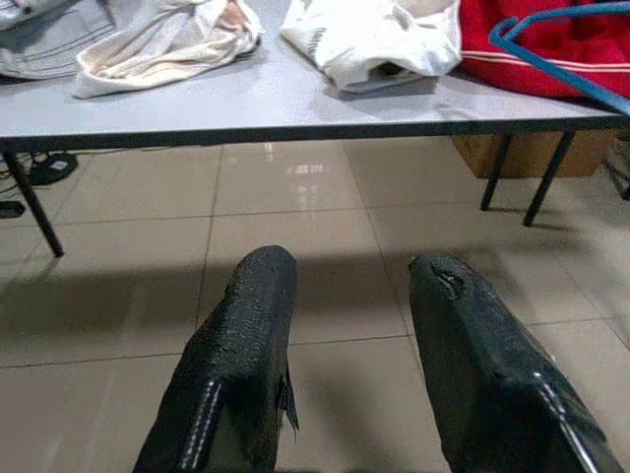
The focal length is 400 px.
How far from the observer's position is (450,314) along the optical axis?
7.4 centimetres

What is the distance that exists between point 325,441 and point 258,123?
714mm

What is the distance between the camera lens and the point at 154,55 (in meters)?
0.459

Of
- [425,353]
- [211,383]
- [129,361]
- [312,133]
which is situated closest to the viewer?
[211,383]

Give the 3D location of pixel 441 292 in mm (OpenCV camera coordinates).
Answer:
(24, 11, 79)

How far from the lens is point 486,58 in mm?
458

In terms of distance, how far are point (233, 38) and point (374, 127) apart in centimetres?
22.8

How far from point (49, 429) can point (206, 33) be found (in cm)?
88.3

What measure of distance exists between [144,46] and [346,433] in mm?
798

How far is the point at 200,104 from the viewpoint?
1.361 ft

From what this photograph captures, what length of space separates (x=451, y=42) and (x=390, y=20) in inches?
5.14

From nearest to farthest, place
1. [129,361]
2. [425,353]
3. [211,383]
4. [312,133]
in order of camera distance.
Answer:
1. [211,383]
2. [425,353]
3. [312,133]
4. [129,361]

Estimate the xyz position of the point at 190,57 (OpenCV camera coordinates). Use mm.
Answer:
(-148, -206, 465)

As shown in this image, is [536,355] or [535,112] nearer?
[536,355]

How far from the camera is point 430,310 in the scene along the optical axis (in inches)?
3.34

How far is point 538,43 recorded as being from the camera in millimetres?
461

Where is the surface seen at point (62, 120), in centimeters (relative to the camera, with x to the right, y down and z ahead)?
(-24.5, -10.9, 38.3)

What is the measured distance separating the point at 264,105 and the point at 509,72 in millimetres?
275

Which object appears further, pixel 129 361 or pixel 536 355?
pixel 129 361

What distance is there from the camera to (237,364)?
0.059 metres

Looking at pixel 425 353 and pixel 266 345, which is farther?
pixel 425 353

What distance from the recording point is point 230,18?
490mm

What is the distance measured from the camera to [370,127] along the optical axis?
1.288 ft
